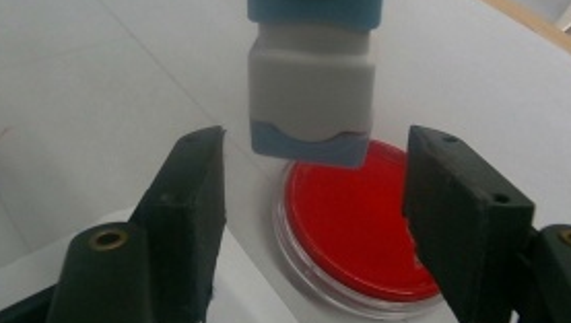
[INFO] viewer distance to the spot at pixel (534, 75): 314 millimetres
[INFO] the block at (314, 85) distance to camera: 80 millimetres
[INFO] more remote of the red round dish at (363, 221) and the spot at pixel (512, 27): The spot at pixel (512, 27)
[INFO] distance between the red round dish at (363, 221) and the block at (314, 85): 105 millimetres
